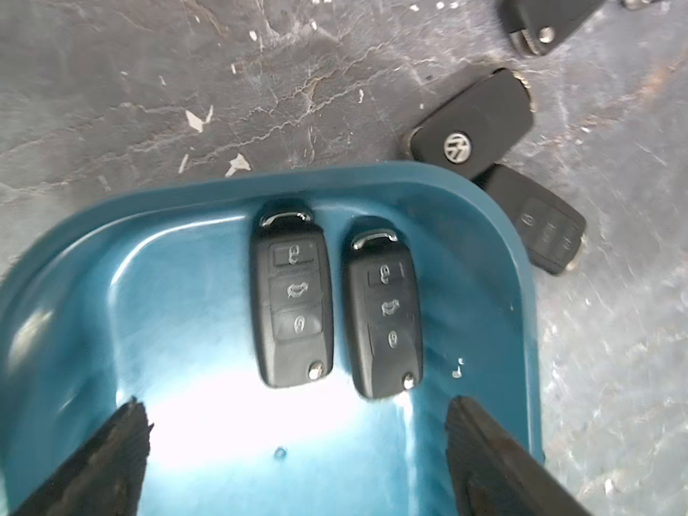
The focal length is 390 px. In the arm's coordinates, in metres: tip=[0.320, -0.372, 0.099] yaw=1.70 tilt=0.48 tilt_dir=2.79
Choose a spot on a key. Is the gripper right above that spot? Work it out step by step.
Key: at (293, 294)
Spot straight below the gripper: (260, 334)
Error right in the picture: about 0.013 m
Error up in the picture: about 0.014 m
Picture right, in the arm's axes = (cos(yaw), sin(yaw)) = (cos(1.70), sin(1.70)) = (-0.129, 0.992)
Picture up, in the arm's axes = (-sin(yaw), cos(yaw)) = (-0.992, -0.129)
Move = error right * picture right + error up * picture up = 0.013 * (-0.129, 0.992) + 0.014 * (-0.992, -0.129) = (-0.016, 0.011) m
Goal = tip + move = (0.320, -0.372) + (-0.016, 0.011) = (0.304, -0.361) m
Length of the move = sqrt((-0.016)^2 + 0.011^2) = 0.019 m
Lined up (within 0.02 m)? 0.019 < 0.02, so yes
